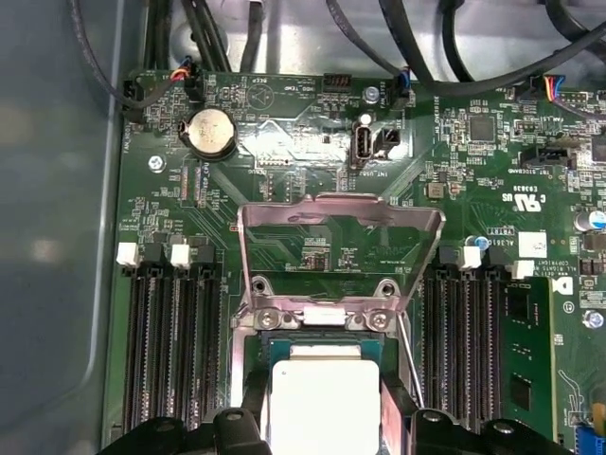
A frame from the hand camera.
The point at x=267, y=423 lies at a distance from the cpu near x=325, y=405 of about 2.4 centimeters.
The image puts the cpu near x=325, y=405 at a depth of 14.8 centimeters.
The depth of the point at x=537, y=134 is 17.3 centimeters.
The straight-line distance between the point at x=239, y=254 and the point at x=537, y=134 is 14.8 centimeters.
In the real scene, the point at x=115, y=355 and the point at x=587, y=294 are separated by 20.8 centimeters, point to point.
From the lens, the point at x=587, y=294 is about 16.7 centimeters away.
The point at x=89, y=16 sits 14.1 centimeters from the camera.
